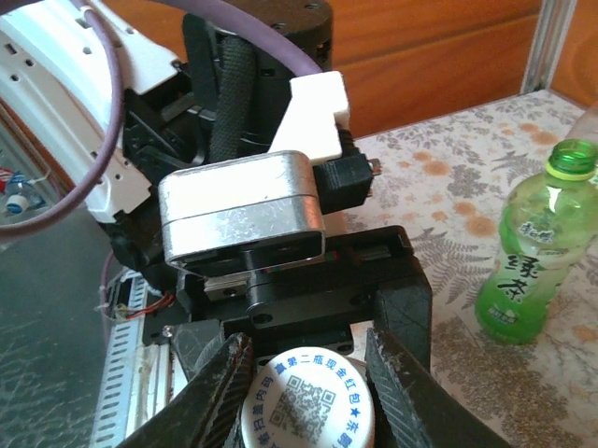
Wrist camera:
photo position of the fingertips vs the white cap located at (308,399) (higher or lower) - Higher.
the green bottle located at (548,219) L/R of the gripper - Right.
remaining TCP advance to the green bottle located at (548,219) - 16.6 centimeters.
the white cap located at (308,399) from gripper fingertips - 1.9 centimeters.
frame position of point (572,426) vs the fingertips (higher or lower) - Lower.
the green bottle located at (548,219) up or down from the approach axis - Down.
